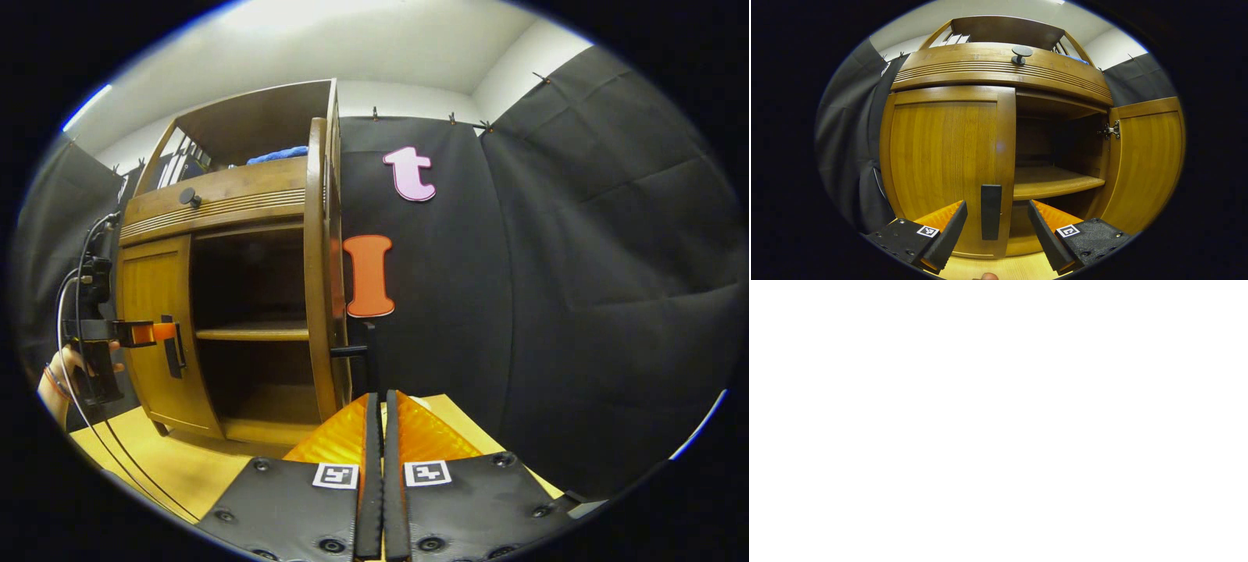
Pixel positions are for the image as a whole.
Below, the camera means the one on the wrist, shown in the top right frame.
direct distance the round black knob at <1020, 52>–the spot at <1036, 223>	29.1 cm
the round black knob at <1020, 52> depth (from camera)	17.1 cm
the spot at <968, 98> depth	19.7 cm
